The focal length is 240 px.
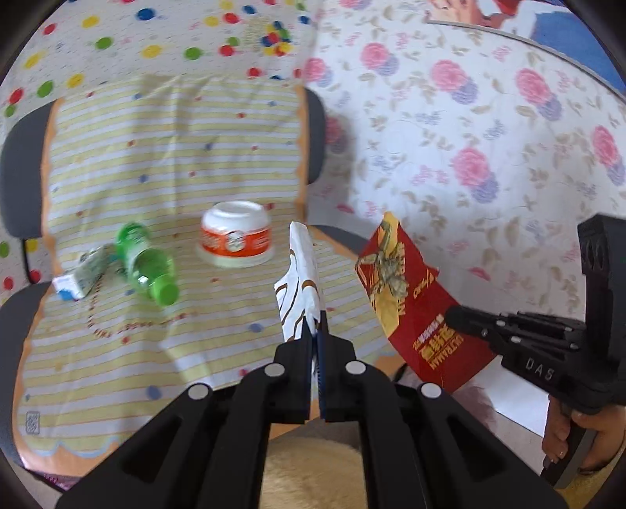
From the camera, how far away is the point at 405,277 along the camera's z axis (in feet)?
0.718

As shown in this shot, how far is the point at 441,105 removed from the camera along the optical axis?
48.8cm

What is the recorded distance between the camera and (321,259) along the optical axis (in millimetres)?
426

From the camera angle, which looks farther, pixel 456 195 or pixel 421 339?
pixel 456 195

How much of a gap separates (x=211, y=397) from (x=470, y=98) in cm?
75.2

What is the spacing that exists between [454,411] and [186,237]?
1.608 feet

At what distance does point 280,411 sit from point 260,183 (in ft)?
1.600

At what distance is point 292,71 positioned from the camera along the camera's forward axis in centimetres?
65.5

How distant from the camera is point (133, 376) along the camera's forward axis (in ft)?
0.537

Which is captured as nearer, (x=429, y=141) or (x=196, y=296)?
(x=196, y=296)

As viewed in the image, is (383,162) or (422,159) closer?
(422,159)

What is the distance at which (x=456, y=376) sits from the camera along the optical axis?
163mm

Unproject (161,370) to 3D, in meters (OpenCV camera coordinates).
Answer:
(-0.148, 0.103, 0.186)

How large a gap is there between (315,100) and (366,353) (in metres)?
0.559

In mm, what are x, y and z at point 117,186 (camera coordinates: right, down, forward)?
(-339, -135, 300)

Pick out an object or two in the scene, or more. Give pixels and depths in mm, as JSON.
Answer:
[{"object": "green bottle", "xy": [147, 262], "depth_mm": 251}, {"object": "red snack bag", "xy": [410, 309], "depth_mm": 206}, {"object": "yellow striped cloth", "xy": [164, 164], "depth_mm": 347}]

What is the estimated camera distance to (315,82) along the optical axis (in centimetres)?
72.7

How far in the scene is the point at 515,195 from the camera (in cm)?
43.6
